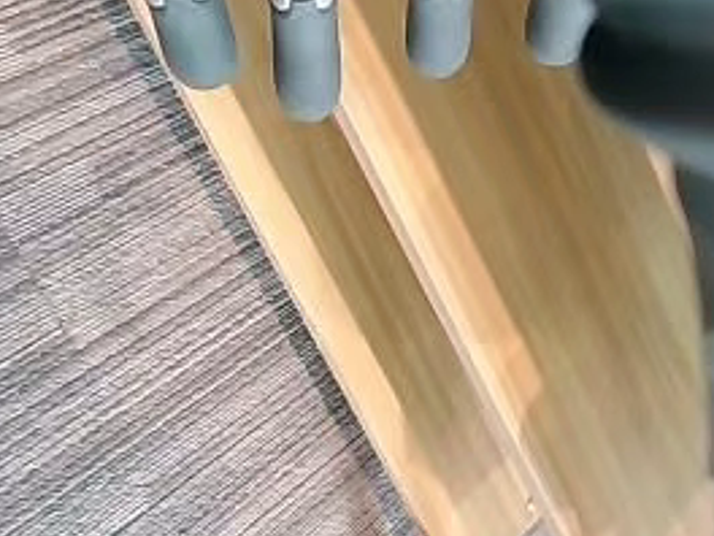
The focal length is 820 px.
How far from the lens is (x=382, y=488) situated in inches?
27.72

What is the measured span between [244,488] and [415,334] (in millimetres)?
185

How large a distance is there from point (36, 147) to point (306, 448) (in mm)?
312

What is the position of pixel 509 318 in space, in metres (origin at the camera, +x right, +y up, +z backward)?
(0.076, -0.024, -0.406)

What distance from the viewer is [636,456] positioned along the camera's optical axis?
43.4 centimetres

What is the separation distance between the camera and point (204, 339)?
625 millimetres

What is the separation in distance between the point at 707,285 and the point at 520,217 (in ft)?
1.11

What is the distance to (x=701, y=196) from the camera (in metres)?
0.06

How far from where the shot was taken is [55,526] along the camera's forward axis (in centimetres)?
56.8

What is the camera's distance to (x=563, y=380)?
1.372ft

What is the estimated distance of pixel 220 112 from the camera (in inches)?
20.95

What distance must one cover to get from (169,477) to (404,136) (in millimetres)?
354

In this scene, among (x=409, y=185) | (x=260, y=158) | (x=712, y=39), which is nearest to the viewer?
(x=712, y=39)

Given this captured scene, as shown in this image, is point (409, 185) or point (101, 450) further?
point (101, 450)

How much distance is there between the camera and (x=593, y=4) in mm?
65

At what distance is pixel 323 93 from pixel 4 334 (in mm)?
458

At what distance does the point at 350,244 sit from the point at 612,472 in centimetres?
22.6

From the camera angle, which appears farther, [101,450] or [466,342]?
[101,450]

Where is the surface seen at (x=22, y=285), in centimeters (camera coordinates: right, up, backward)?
(-23.0, -1.2, -56.0)

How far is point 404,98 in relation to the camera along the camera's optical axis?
1.240 feet

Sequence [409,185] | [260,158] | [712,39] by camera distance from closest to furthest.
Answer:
[712,39], [409,185], [260,158]

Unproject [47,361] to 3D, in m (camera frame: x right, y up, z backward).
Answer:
(-0.214, -0.064, -0.567)
